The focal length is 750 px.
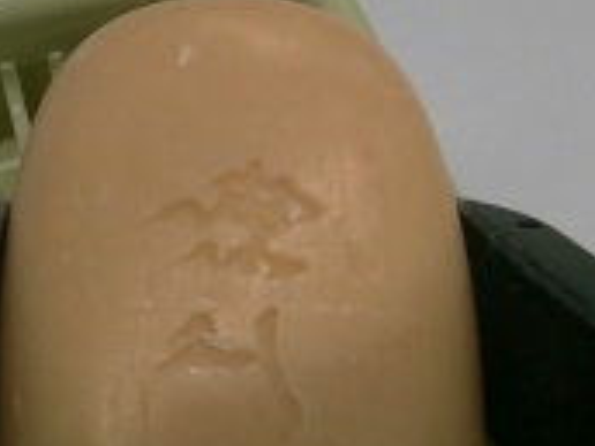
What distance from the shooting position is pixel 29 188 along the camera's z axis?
8.1 centimetres

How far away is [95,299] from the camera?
0.072 metres

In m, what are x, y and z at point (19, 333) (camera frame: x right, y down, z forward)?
(-0.029, 0.012, 0.074)

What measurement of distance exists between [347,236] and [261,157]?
12 mm

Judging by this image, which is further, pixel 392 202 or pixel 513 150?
pixel 513 150

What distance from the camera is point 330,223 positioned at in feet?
0.257

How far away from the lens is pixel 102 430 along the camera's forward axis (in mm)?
68

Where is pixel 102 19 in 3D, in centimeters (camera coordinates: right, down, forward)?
(-3.4, -3.6, 12.6)

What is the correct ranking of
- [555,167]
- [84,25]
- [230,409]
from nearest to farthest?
[230,409] → [84,25] → [555,167]

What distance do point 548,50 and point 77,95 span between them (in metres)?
0.122

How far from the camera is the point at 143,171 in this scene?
7.8 centimetres

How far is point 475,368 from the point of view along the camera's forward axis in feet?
0.285

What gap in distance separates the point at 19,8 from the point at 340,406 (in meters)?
0.086

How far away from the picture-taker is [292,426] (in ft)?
0.233

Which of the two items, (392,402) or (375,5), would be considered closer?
(392,402)

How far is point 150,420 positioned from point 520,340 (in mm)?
40

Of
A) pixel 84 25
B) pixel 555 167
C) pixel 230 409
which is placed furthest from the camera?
pixel 555 167

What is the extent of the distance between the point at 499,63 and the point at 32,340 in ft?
0.421

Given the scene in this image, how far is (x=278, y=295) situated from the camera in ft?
0.243

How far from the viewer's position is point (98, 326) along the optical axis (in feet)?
0.234

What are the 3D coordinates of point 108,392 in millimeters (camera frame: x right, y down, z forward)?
(-18, 16, 69)

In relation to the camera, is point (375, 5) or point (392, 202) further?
point (375, 5)
